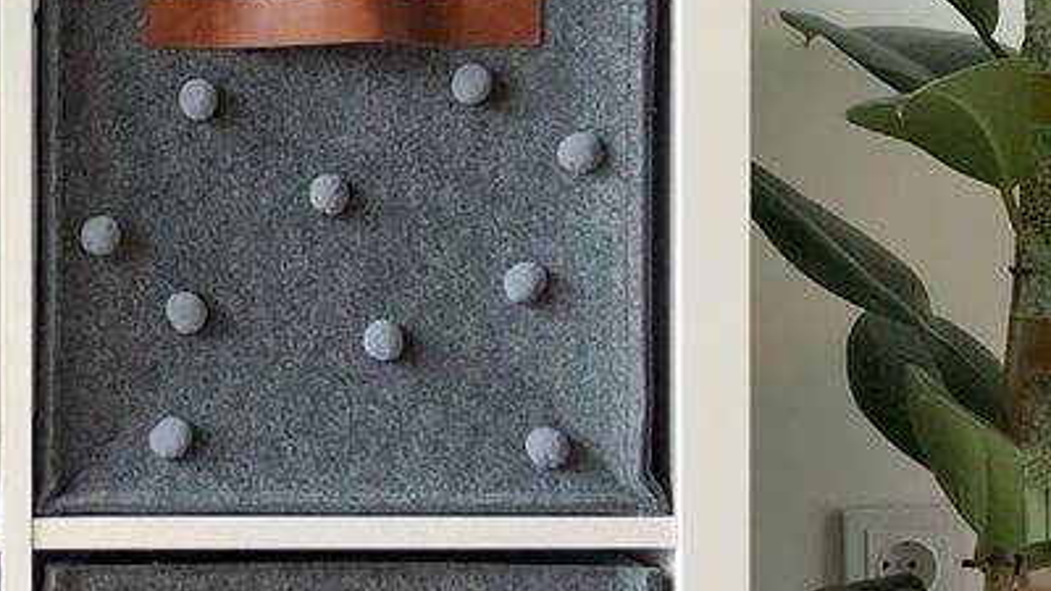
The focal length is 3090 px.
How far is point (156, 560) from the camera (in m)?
1.615
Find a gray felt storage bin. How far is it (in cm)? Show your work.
Location: (345, 206)
Opposite edges: (40, 342), (650, 74)
Apparent size = √((650 - 40)² + (342 - 74)²) = 666 px
True size ≈ 34.6 cm
Depth = focal length · true size / apparent size = 3090 · 34.6 / 666 = 160.5 cm
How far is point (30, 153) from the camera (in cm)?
159.5
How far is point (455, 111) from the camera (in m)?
1.605
